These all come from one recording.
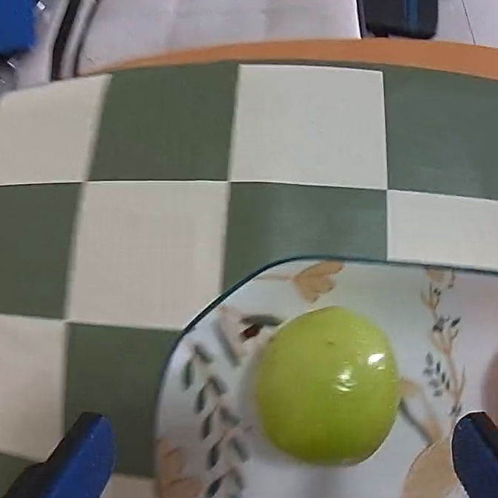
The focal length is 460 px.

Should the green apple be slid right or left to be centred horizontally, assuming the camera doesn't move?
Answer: left
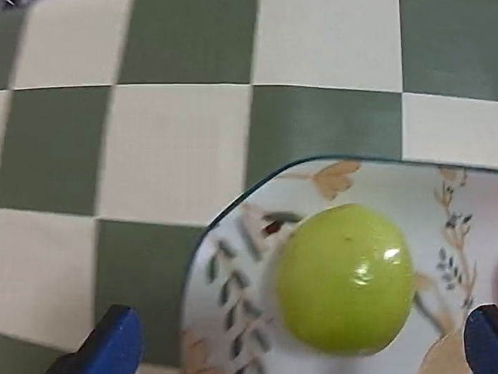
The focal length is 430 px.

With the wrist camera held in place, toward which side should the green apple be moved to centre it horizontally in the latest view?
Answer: left
